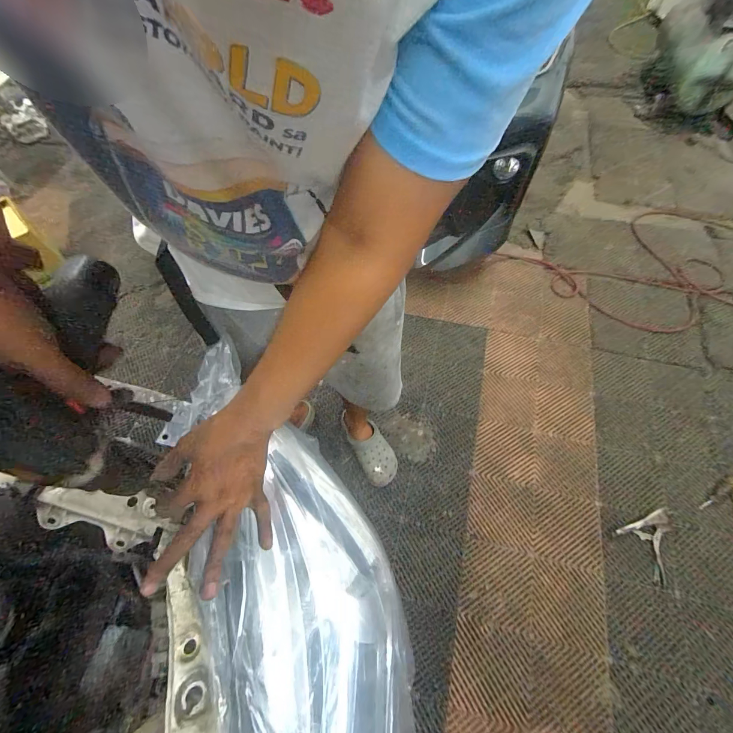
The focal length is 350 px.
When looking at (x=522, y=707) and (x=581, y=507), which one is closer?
(x=522, y=707)

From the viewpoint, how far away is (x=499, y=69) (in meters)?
0.190

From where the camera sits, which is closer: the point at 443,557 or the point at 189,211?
the point at 189,211

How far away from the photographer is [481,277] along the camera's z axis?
161.0 centimetres

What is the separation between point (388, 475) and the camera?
1123 millimetres

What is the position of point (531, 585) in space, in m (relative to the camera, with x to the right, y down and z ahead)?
(0.472, 0.628, 1.000)

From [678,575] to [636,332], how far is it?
2.907 feet

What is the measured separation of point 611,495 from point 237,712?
1.194 meters

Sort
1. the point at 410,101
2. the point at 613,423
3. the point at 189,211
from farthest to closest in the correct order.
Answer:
the point at 613,423 > the point at 189,211 > the point at 410,101

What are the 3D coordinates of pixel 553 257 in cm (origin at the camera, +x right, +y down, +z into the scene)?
(88.0, -51.4, 163.9)

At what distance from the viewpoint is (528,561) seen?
40.59 inches

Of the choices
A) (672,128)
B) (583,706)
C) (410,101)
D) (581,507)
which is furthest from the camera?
(672,128)

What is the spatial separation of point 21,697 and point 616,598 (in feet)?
4.138

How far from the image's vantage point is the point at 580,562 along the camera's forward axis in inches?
40.03

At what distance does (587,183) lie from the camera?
76.52 inches

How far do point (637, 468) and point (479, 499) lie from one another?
531 millimetres

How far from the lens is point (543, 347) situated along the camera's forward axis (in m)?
1.383

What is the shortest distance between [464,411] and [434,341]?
0.321m

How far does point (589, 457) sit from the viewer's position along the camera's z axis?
45.98 inches

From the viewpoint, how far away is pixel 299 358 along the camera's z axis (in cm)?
34.1

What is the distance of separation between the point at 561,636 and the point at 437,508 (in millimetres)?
441

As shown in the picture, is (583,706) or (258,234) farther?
(583,706)

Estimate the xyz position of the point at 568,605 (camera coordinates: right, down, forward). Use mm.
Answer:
(563, 665, 971)
